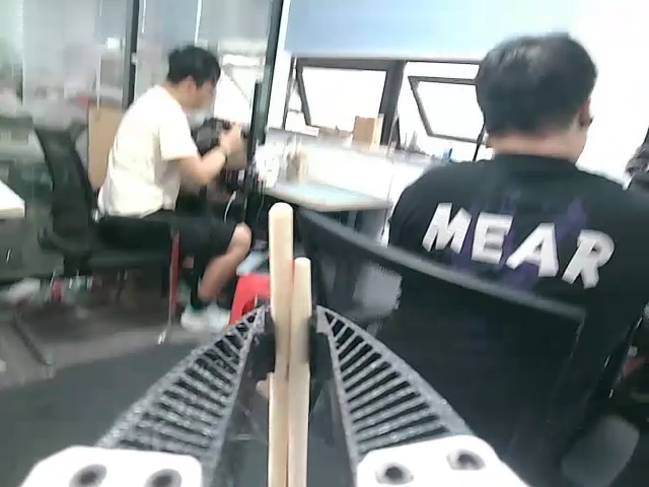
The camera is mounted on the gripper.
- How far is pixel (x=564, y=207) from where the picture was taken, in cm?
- Pixel (x=564, y=207) sits about 58.5 centimetres away.
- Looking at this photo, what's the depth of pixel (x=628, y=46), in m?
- Estimated at 1.836 metres.
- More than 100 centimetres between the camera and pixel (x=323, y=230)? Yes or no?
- no
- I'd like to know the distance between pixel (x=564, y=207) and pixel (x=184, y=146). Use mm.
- Straight line: 1339 millimetres.
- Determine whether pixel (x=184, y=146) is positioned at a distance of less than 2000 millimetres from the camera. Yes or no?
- yes
